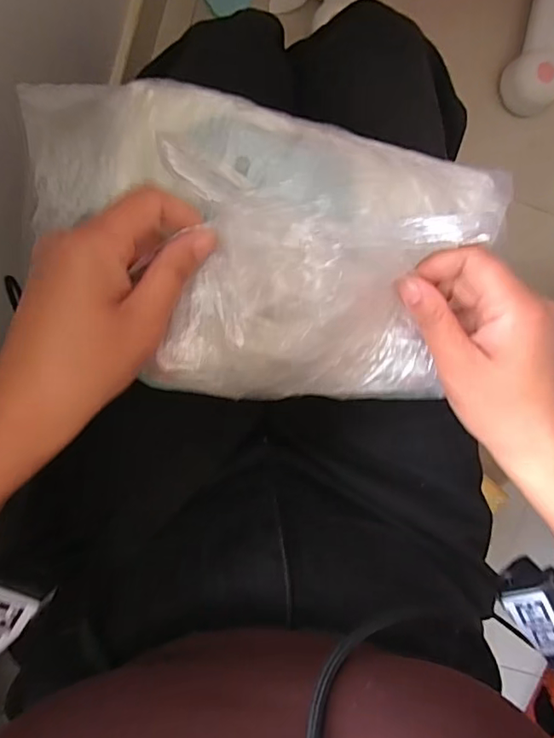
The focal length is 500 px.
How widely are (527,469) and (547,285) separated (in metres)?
0.74

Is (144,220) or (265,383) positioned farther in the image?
(265,383)

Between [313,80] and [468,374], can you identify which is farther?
[313,80]

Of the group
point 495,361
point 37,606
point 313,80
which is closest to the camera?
point 37,606

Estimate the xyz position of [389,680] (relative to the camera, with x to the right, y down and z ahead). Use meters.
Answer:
(0.047, 0.129, 0.209)

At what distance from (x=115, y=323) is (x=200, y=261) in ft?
0.19

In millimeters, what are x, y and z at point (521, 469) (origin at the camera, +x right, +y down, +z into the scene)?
(135, 56, 279)

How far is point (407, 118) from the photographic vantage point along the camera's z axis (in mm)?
347

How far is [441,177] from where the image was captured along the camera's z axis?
30.8cm

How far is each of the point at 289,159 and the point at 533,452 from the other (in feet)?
0.69

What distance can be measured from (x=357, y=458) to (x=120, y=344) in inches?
8.09

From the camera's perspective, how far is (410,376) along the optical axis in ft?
1.00

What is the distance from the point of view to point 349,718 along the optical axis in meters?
0.19

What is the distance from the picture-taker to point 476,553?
15.26 inches

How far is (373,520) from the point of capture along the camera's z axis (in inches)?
13.91

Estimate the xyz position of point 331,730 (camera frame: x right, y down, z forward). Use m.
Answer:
(0.021, 0.137, 0.190)

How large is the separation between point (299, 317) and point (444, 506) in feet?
0.68

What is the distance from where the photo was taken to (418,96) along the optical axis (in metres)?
0.35

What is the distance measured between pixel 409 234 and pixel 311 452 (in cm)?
18.6

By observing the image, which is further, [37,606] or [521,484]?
[521,484]

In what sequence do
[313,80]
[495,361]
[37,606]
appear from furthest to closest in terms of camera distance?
[313,80] → [495,361] → [37,606]

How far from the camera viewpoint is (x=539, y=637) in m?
0.29

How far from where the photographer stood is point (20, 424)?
9.22 inches
